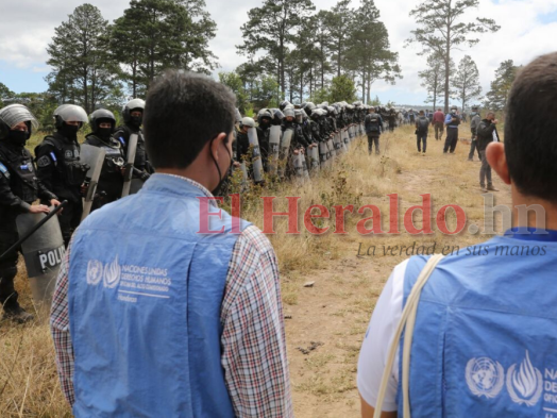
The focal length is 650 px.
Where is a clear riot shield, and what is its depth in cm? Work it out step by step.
Location: (41, 257)
Edges: (38, 214), (45, 320)
Span in pixels = sqrt((45 - 38)**2 + (320 - 214)**2) = 106 px
Real span ~ 75.3 cm
Distance from the camera = focal length * real span / span in pixels = 650 * 75.3 / 106 = 461.7 cm
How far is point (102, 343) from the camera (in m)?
2.169
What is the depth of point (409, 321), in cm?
181.2
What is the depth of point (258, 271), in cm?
212.0
